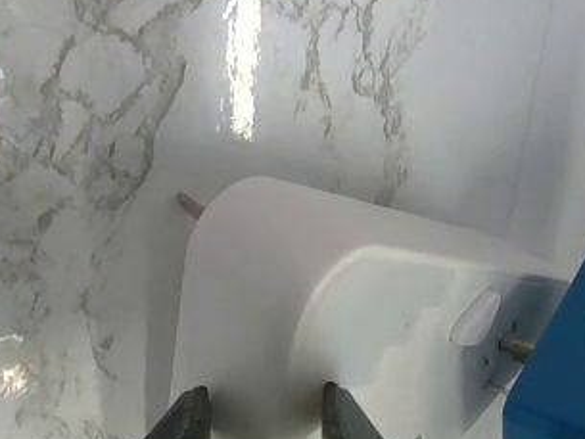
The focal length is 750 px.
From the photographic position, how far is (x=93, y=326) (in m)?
0.161

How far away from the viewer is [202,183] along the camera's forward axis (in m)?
0.169

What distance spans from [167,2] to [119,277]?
57 mm

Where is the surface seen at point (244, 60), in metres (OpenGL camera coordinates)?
(-0.010, 0.034, -0.166)

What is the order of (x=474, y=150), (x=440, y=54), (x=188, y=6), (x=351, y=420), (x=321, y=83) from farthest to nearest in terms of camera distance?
(x=474, y=150) > (x=440, y=54) > (x=321, y=83) > (x=188, y=6) > (x=351, y=420)

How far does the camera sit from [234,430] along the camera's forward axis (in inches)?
5.61

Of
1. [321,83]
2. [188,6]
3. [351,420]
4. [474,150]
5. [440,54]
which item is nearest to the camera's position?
[351,420]

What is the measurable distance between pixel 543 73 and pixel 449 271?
0.103m

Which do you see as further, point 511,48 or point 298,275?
point 511,48

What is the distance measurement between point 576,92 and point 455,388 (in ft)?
0.376

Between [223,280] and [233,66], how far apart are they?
51 millimetres

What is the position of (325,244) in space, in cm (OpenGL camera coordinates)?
(0.6, -0.5, -13.4)

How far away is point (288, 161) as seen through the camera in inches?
7.18

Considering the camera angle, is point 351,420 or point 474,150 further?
point 474,150

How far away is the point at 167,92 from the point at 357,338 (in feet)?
0.206

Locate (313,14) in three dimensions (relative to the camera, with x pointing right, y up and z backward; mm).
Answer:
(5, 45, -174)

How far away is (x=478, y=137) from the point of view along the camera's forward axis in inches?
8.88

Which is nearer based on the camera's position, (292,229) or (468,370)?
(292,229)

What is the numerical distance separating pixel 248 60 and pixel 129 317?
0.062m

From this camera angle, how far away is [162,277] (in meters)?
0.169

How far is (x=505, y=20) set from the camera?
21.7 cm

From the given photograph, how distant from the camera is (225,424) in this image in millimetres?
144

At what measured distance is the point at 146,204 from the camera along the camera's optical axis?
0.161 meters
